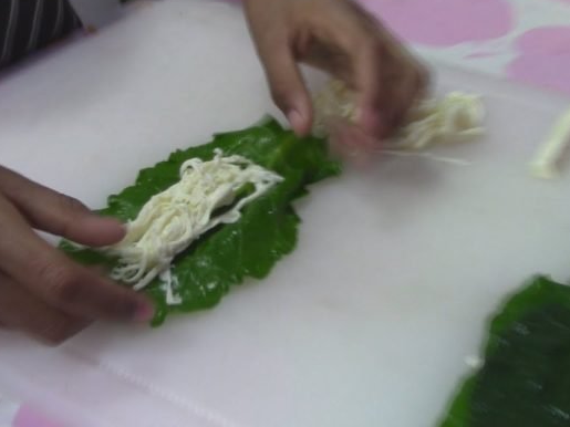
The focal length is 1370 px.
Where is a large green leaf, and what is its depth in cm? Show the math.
Position in the image: (240, 236)
Endpoints: (145, 289), (324, 145)
Span in pixels = √((324 - 145)² + (289 - 145)²) = 230 px
Physical span ≈ 11.3 cm
Depth = focal length · physical span / span in pixels = 1370 · 11.3 / 230 = 67.3 cm
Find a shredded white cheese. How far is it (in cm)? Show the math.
Position in the image: (186, 217)
Endpoints: (113, 277), (250, 162)
Span in pixels = √((250 - 113)² + (277 - 162)²) = 179 px
Physical span ≈ 8.7 cm
Depth = focal length · physical span / span in pixels = 1370 · 8.7 / 179 = 66.6 cm
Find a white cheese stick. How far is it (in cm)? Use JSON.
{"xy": [563, 136], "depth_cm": 72.6}
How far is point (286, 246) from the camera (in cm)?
66.9
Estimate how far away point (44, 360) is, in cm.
62.0
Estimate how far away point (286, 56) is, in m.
0.739
